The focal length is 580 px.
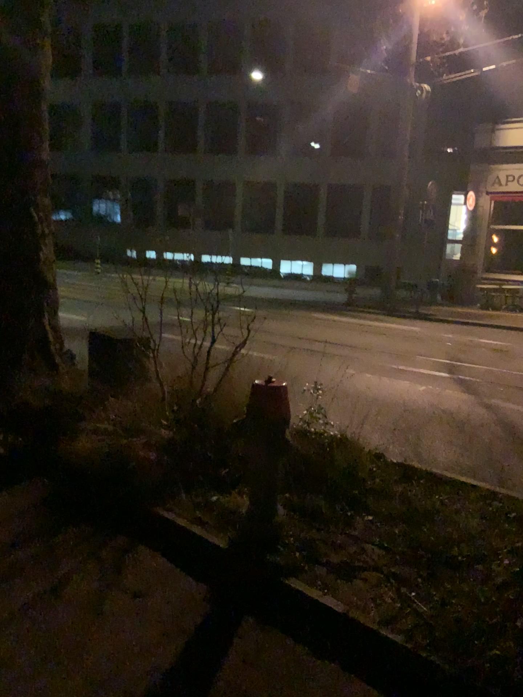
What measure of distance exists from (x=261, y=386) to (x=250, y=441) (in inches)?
10.9

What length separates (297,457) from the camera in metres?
3.50

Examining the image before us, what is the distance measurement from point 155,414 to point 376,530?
68.1 inches

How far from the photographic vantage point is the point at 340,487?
3.31 m

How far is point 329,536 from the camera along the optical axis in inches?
111

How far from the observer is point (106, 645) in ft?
7.10

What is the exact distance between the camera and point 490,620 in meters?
2.11

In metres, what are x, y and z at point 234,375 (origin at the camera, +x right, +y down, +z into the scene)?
(-0.18, 0.24, 4.05)

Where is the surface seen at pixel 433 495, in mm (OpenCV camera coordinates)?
(953, 854, 3205)

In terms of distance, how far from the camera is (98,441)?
3.59 m

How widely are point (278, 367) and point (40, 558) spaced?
1.99m

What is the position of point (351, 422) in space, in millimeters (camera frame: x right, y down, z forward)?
(596, 532, 3803)

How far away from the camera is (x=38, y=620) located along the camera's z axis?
229 cm

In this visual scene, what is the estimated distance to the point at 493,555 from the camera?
237cm

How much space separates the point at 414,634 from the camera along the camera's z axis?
2158mm
